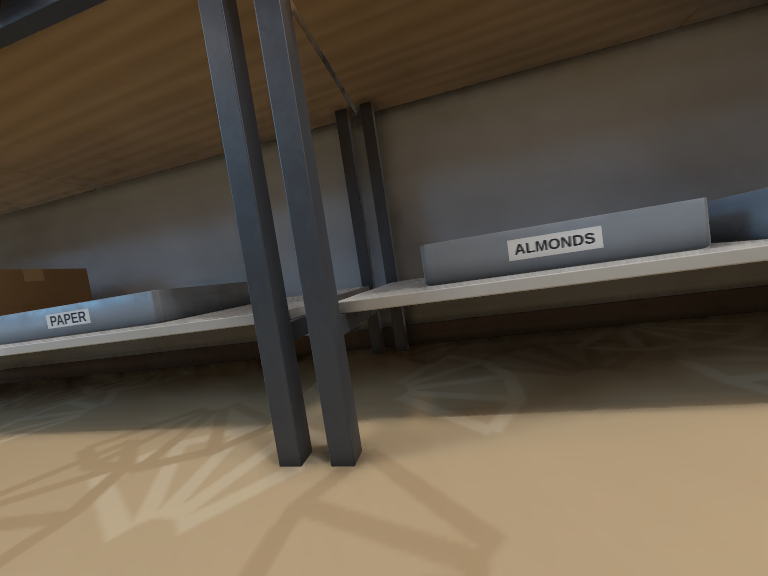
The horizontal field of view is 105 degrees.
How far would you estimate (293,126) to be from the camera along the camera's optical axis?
1.244ft

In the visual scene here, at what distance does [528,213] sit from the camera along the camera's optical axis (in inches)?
35.33

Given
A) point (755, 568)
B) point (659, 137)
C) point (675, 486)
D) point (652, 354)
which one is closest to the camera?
point (755, 568)

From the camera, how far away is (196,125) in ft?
2.897

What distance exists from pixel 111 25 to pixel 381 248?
0.714 metres

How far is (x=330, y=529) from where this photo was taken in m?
0.305

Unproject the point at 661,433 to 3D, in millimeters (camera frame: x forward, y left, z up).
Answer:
(374, -351, -184)

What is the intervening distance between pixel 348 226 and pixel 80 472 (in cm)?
83.2

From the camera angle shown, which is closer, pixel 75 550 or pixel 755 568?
pixel 755 568

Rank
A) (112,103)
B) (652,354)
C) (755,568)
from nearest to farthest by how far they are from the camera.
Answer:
(755,568) → (652,354) → (112,103)

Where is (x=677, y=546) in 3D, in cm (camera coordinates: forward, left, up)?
(23.8, -23.6, -20.8)

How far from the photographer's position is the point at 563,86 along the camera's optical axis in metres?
0.851

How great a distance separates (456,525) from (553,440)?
18.9 cm

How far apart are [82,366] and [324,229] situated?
1.610m

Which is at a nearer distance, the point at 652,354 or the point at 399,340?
the point at 652,354

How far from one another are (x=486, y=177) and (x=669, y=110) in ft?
1.616

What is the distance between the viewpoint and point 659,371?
0.540 meters

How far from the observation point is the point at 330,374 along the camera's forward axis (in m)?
0.397

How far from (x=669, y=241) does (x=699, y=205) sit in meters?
0.058

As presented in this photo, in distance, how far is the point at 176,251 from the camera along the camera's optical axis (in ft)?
3.852

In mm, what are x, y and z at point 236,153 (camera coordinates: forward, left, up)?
(399, 199, 181)

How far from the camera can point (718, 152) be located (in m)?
0.789
